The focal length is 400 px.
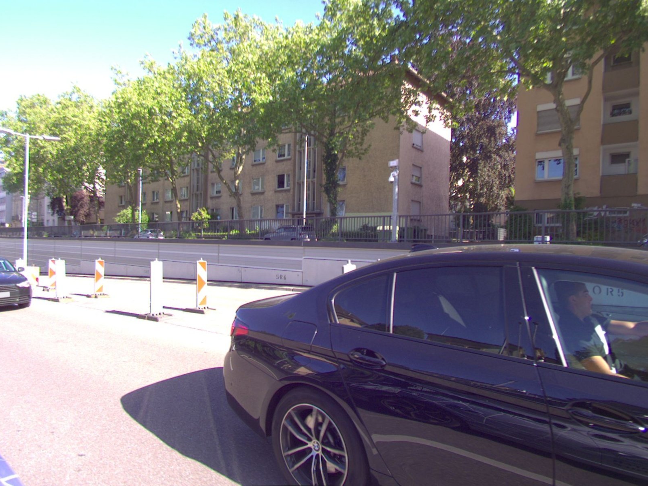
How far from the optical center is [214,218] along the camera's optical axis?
1628 inches

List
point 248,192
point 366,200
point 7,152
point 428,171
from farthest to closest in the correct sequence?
point 7,152, point 248,192, point 428,171, point 366,200

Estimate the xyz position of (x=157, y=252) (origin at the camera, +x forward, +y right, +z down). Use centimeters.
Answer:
(2490, -1053, 57)

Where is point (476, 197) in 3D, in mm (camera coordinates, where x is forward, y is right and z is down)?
(40766, 14900, -4398)

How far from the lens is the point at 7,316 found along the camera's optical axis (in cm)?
925

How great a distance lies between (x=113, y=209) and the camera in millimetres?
58543

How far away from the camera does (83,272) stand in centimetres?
3149

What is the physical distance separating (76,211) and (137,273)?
42658 mm

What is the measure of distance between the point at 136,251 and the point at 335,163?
1458 centimetres

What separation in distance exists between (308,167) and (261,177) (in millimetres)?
5096

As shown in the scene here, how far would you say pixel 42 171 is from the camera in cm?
4749

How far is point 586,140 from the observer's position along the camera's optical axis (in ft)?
76.3

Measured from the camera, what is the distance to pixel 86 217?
62.2 metres

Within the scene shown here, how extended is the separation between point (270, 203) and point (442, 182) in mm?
15806

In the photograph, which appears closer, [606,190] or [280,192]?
[606,190]

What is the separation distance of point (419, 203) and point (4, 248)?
155 feet

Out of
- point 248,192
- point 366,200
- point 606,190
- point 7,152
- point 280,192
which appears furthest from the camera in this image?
point 7,152

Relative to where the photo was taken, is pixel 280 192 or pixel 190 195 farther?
pixel 190 195

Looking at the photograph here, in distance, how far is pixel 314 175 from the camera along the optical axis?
38.0 meters

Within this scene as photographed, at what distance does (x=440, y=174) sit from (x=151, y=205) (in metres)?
36.3

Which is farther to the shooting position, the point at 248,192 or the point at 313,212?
the point at 248,192

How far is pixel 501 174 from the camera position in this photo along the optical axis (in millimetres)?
43317

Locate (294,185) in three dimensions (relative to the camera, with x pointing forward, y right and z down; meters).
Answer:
(36.00, -2.67, -4.99)
